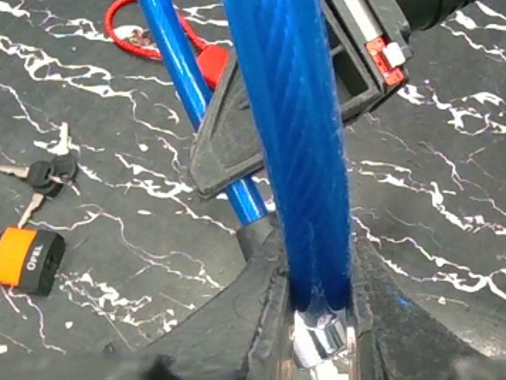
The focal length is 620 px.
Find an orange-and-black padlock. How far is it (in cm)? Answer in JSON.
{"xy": [21, 261], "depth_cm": 45.5}
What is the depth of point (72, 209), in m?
0.50
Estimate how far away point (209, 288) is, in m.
0.48
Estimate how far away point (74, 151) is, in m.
0.52
